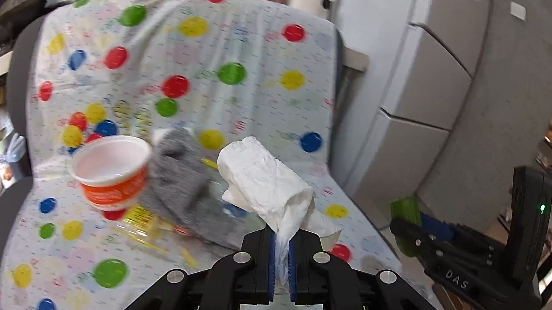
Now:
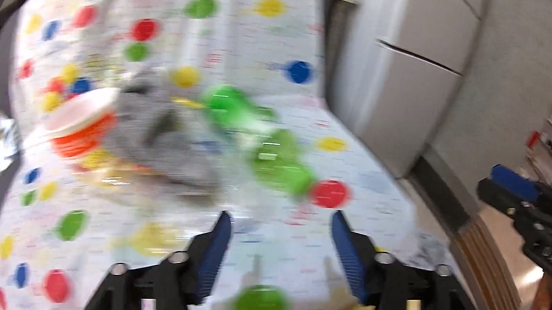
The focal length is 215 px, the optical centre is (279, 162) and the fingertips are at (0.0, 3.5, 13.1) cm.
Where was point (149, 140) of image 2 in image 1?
[190, 206]
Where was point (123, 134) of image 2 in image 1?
[164, 197]
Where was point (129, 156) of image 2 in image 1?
[169, 217]
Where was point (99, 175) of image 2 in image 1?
[134, 227]
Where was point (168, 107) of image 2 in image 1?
[205, 176]
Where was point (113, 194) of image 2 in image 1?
[153, 249]
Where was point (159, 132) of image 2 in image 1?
[198, 198]
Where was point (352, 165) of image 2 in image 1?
[353, 230]
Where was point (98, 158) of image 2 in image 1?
[136, 213]
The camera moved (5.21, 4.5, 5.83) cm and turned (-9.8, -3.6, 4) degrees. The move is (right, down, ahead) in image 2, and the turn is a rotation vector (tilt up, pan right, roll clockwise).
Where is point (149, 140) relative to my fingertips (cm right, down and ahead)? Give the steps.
In image 1: (190, 206)
Lens distortion: too large to triangulate
Depth by eye ≈ 21.3 cm
Right of the camera ≈ -14.9 cm
Down from the camera ≈ -2.5 cm
Offset = (right, down, depth) − fingertips = (-14.9, -2.5, 21.3) − (0.0, 3.5, 13.1) = (-14.9, -6.0, 8.2) cm
Is that point where the fingertips would close? no
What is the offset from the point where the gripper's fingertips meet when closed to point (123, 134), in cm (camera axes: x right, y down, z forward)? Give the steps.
In image 1: (164, 197)
Lens distortion: too large to triangulate
Depth by eye ≈ 20.3 cm
Right of the camera ≈ -18.5 cm
Down from the camera ≈ -3.3 cm
Offset = (right, down, depth) − fingertips = (-18.5, -3.3, 20.3) − (0.0, 3.5, 13.1) = (-18.5, -6.8, 7.2) cm
Is that point where the fingertips would close? no
